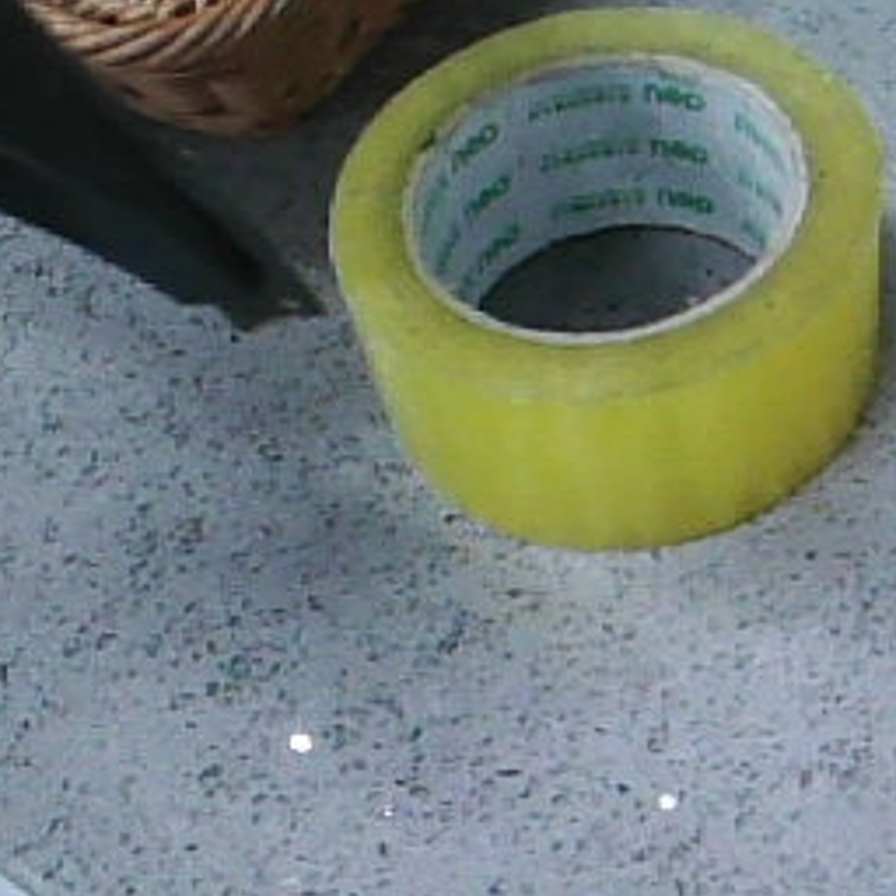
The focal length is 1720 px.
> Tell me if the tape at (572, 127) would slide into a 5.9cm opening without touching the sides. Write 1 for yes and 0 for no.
0
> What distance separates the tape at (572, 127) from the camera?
379mm
